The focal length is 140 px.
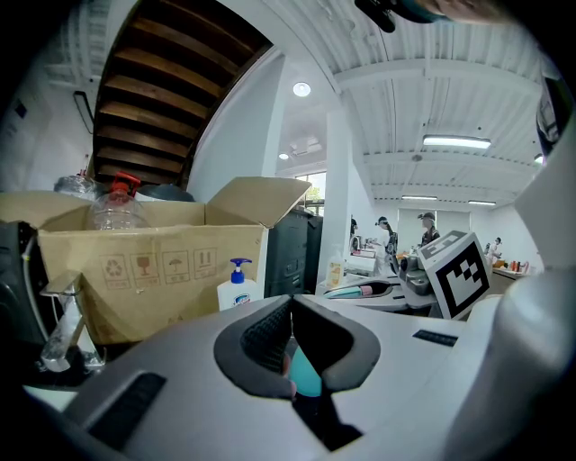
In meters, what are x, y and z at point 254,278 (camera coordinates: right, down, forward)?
(-0.104, 0.146, 0.381)

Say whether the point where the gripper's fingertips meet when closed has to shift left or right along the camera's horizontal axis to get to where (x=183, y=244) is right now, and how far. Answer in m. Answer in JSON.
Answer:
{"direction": "left", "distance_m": 0.209}

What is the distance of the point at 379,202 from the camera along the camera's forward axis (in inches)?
172.06

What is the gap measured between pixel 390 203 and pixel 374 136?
3.17 metres

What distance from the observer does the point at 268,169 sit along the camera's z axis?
69.2 centimetres

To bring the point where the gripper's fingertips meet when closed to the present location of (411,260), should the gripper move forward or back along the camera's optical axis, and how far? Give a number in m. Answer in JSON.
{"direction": "forward", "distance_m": 0.026}

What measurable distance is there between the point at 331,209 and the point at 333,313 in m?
1.29

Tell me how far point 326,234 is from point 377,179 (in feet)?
11.84

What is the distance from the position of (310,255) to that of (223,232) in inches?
48.88

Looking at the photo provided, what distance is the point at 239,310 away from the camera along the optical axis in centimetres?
7.5

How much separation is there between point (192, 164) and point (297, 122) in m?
1.86

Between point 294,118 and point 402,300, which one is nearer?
point 402,300

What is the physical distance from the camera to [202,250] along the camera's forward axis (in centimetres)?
24.9

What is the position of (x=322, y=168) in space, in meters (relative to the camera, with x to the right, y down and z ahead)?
(0.838, -1.533, 3.193)

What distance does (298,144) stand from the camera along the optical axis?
2.64m

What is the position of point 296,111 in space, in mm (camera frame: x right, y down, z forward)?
(113, -1866, 1732)

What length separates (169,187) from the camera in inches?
31.37

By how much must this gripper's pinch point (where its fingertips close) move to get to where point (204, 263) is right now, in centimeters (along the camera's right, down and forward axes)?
(-18.8, 1.9, 14.7)

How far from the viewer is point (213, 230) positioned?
260 mm

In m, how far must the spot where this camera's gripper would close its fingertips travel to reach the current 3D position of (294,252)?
0.97

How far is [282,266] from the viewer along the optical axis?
96.5 centimetres

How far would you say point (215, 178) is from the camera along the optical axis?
1025mm

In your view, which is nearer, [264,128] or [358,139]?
[264,128]

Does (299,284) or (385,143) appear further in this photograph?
(385,143)

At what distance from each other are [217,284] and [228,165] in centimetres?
91.6

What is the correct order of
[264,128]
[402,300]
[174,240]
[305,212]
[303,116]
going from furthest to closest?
1. [303,116]
2. [305,212]
3. [264,128]
4. [174,240]
5. [402,300]

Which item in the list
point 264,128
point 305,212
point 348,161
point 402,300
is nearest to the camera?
point 402,300
